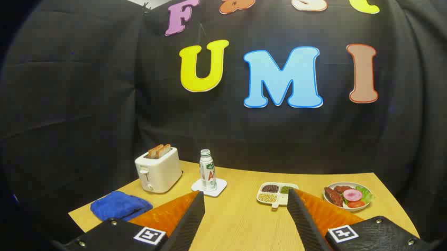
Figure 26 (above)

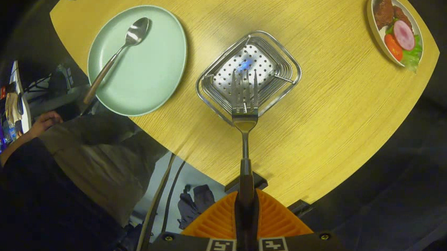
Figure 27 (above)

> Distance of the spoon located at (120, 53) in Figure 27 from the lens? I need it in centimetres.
23.7 cm
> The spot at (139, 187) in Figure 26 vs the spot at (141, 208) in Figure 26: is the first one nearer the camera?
no
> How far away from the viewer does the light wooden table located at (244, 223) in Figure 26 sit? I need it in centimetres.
41.5 cm
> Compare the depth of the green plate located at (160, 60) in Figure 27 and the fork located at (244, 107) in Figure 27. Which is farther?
the green plate
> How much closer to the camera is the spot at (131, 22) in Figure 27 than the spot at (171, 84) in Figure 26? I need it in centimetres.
62.7 cm
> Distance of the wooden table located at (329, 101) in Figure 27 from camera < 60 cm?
yes
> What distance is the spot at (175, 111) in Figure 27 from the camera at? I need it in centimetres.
27.1 cm
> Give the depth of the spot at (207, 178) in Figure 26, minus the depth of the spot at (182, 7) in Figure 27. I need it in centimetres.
37.3 cm
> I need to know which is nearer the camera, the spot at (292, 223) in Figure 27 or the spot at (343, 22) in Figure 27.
the spot at (292, 223) in Figure 27
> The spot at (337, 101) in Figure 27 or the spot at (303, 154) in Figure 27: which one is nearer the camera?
the spot at (337, 101) in Figure 27
